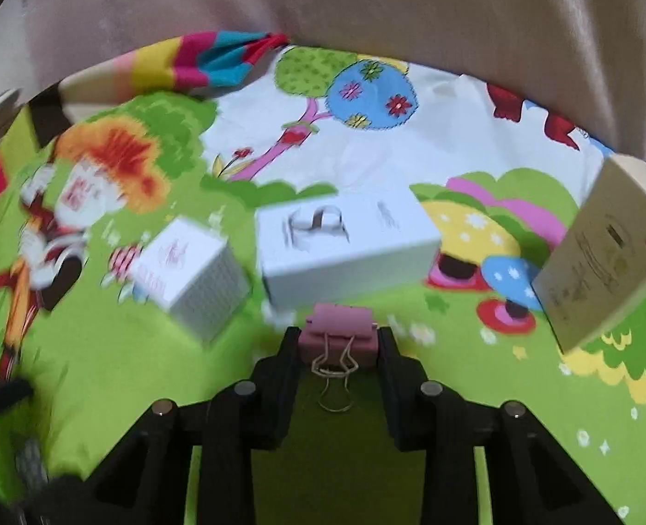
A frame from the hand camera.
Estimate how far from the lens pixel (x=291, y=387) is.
89 millimeters

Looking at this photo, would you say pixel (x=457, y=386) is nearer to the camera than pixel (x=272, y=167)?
yes

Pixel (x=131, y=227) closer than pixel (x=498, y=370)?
no

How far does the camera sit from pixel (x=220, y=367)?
123 millimeters

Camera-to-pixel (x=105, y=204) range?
185 millimeters

